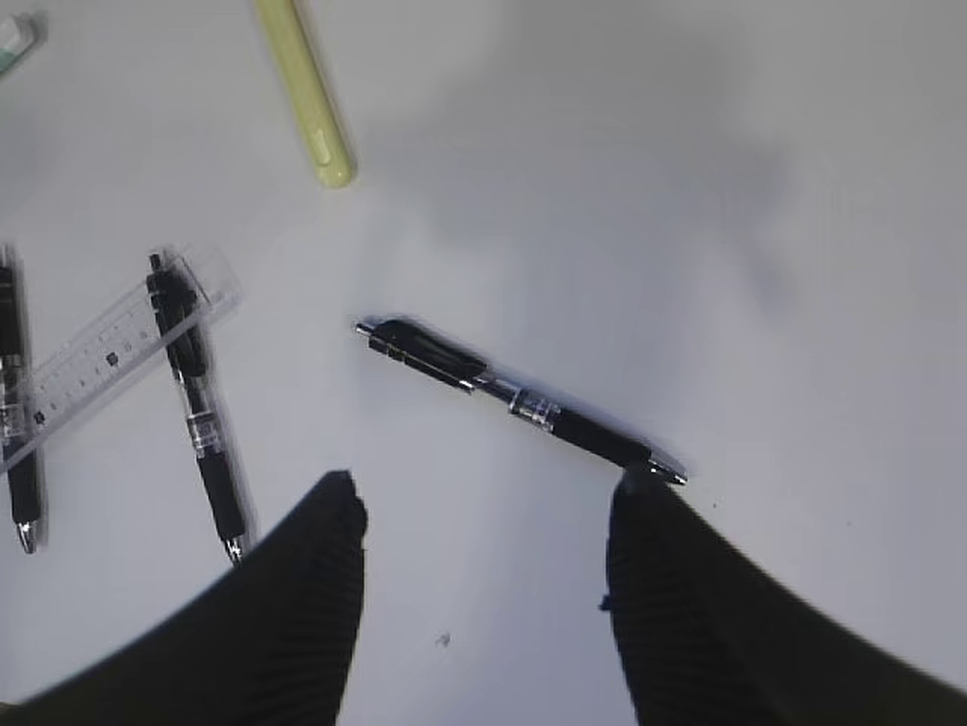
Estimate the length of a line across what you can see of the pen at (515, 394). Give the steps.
Physical size ≈ 14.6 cm
Endpoints: (364, 322), (685, 475)
Apparent size = √((685 − 364)² + (475 − 322)²) = 356 px
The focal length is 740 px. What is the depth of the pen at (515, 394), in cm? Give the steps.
Distance = focal length × physical size / apparent size = 740 × 14.6 / 356 = 30.3 cm
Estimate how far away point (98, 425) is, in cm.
35.9
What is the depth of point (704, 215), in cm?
28.4
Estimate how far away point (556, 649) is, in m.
0.308
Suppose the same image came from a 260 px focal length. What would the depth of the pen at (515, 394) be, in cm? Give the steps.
Distance = focal length × physical size / apparent size = 260 × 14.6 / 356 = 10.7 cm
